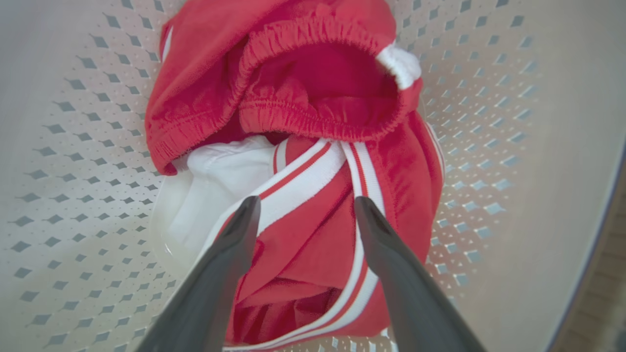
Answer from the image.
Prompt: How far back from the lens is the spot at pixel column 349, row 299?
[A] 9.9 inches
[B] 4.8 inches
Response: B

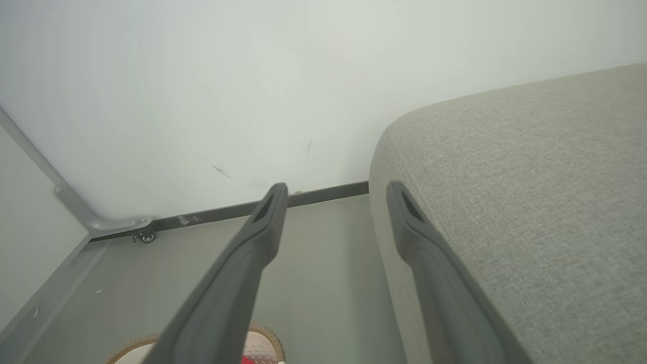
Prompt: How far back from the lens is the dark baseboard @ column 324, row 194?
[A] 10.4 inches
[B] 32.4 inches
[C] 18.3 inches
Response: B

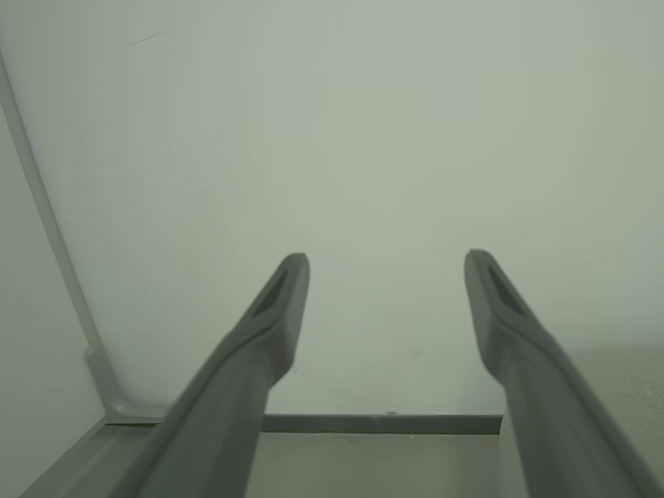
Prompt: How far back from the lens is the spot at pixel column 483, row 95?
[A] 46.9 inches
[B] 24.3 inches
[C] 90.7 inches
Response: B

